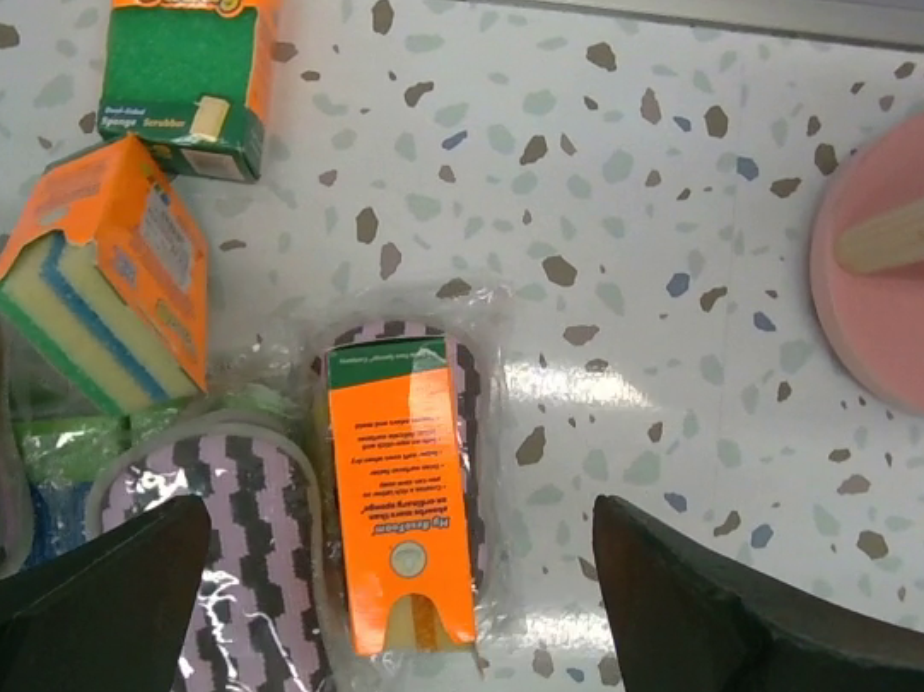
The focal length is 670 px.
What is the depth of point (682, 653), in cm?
9.9
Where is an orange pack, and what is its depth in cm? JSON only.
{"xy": [108, 291], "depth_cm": 23.6}
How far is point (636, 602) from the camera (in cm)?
11.9
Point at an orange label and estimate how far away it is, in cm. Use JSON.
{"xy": [402, 496], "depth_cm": 24.7}
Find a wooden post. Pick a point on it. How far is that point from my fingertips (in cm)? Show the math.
Where the fingertips would meet: pixel (397, 508), depth ≈ 14.8 cm
Wooden post: pixel (902, 257), depth ≈ 32.6 cm
Forward = object depth - fingertip depth = 32.6 - 14.8 = 17.8 cm
Right of the fingertips ≈ 24.0 cm
Down from the fingertips ≈ -9.4 cm
Straight-line distance = sqrt(forward^2 + right^2 + down^2) = sqrt(17.8^2 + 24.0^2 + (-9.4)^2) = 31.3 cm
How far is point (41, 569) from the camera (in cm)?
9.9
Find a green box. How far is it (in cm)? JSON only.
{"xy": [193, 69], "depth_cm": 32.0}
